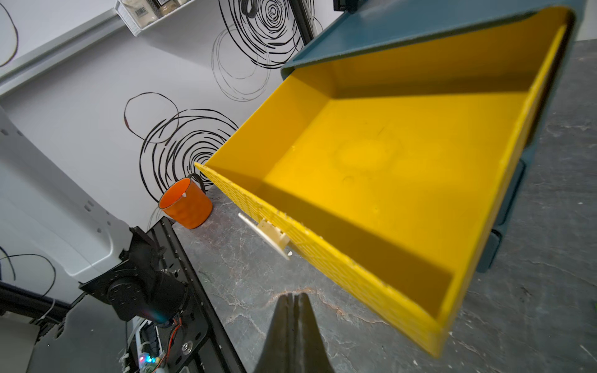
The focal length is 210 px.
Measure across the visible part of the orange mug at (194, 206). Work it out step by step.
Real size ≈ 11.4 cm
Opposite edges: (172, 185), (206, 218)
Size in pixels = √((206 - 172)² + (218 - 185)²) = 47 px
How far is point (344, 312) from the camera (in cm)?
25.1
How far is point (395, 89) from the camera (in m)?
0.203
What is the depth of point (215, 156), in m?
0.191
